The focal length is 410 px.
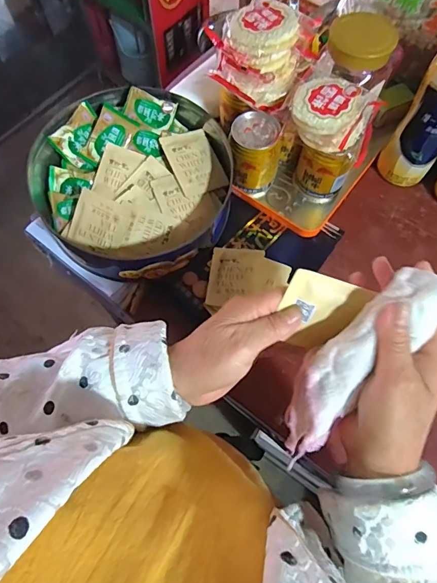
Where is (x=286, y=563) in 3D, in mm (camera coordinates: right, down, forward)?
(32, 126, 201)

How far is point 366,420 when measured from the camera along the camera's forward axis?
0.888 feet

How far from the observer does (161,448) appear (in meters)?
0.271

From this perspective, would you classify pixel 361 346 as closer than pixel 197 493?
No

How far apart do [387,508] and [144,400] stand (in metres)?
0.165

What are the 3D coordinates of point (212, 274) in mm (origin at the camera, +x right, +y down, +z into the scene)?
(-7, -21, 465)

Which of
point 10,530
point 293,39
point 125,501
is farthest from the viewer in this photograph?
point 293,39

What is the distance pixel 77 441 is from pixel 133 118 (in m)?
0.383

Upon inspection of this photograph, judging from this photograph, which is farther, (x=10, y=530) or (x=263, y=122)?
(x=263, y=122)

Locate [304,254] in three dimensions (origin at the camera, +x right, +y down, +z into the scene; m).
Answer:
(0.104, -0.047, 0.488)

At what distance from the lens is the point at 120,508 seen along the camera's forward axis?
0.671 feet

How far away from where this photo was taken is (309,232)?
1.622ft

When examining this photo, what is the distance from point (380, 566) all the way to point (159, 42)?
137.1 cm

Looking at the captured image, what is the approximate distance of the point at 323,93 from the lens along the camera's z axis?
16.23 inches

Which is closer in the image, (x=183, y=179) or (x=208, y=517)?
(x=208, y=517)

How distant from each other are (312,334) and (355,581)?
16.1 centimetres

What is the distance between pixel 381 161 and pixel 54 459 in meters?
0.486

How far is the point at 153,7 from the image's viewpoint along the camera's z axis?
3.640 feet

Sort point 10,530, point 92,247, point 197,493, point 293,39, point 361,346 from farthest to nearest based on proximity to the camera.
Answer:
point 92,247, point 293,39, point 361,346, point 197,493, point 10,530

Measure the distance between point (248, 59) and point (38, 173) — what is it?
26.9cm

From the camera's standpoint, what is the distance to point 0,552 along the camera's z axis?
0.517ft

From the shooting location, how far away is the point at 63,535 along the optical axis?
7.25 inches

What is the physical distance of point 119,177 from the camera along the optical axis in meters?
0.461
